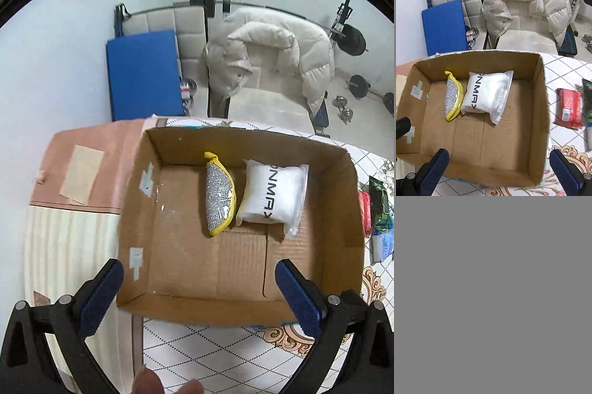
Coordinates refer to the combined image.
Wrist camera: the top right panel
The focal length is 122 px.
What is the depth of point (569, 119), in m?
0.257
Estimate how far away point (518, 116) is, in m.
0.291
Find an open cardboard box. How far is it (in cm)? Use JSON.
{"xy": [541, 107], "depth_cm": 21.7}
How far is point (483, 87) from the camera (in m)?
0.253
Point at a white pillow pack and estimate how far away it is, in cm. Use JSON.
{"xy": [488, 96], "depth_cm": 25.2}
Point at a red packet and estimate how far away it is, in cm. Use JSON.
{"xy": [568, 109], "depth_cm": 26.0}
